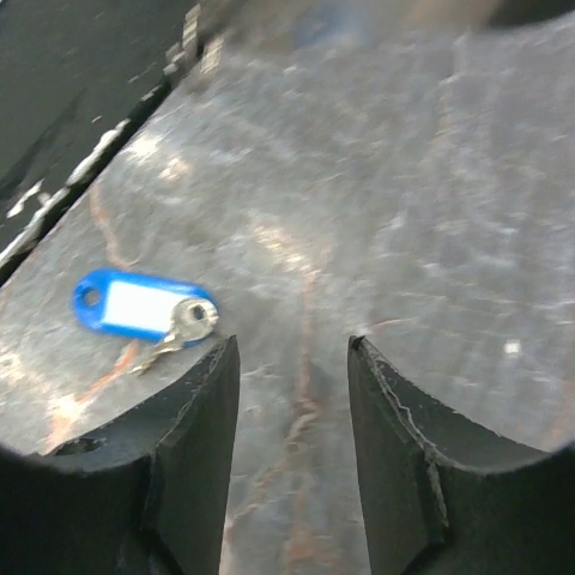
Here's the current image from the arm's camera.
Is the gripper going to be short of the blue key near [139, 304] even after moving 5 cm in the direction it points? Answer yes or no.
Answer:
No
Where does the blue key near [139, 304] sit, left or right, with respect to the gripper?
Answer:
I'd say left.
